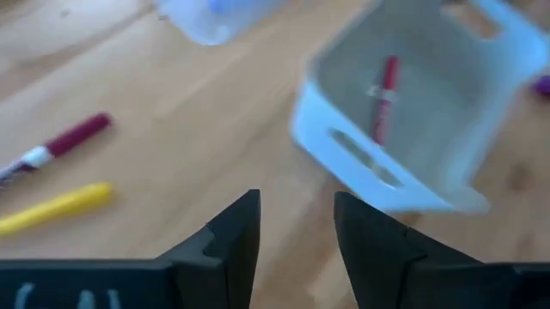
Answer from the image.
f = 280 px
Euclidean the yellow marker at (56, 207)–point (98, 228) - 1.2 inches
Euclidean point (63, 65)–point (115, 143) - 3.3 inches
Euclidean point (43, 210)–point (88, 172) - 1.4 inches
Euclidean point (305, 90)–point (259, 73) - 3.6 inches
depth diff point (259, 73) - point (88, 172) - 2.2 inches
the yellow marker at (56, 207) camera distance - 7.3 inches
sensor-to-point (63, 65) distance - 8.9 inches
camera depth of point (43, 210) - 7.3 inches
